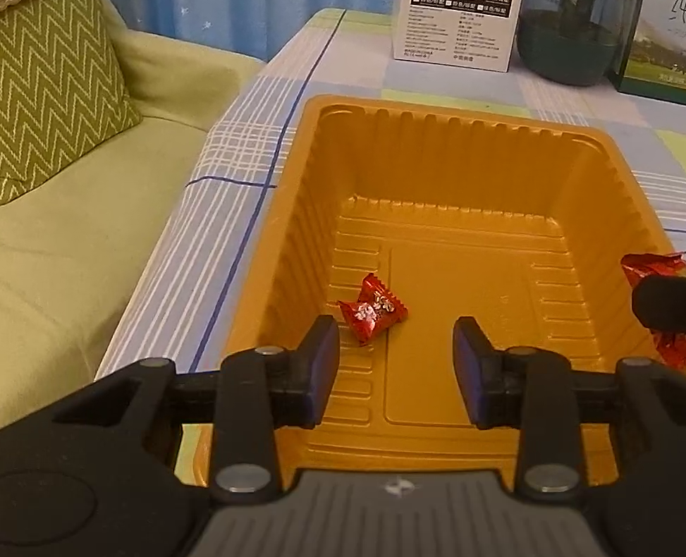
### Which lies at the greater depth: the spot at pixel (56, 319) or the red snack packet near (684, 350)?
the spot at pixel (56, 319)

### What depth would a depth sensor at the camera report for the orange plastic tray near (448, 113)? Give it in cm.
32.8 cm

### the camera and the spot at pixel (209, 330) more than 12 cm apart?
yes

### The spot at pixel (225, 554): more than 2.7 cm from the lens or not?
yes

### The spot at pixel (112, 83) closer than the spot at pixel (608, 212)?
no

